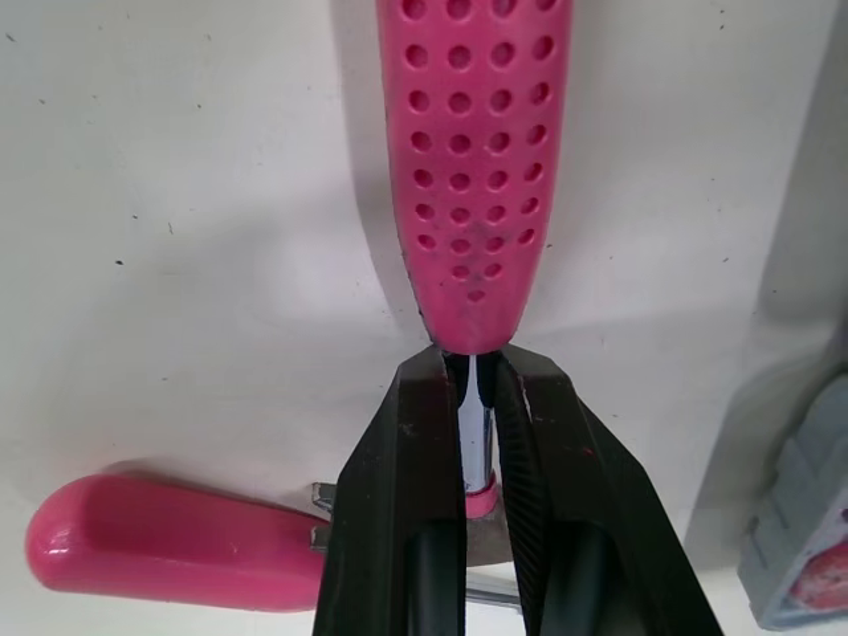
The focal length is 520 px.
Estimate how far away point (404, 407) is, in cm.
7.2
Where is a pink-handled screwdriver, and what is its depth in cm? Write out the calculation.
Pixel: (160, 543)
Opposite edges: (169, 602), (181, 482)
Size in the image = sqrt((181 - 169)**2 + (602 - 482)**2) = 121 px
True size ~ 2.5 cm
Distance from the camera = focal length * true size / size in the image = 520 * 2.5 / 121 = 10.7 cm
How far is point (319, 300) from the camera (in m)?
0.09
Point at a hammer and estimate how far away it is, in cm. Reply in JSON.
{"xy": [476, 159], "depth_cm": 6.5}
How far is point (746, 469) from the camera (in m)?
0.13
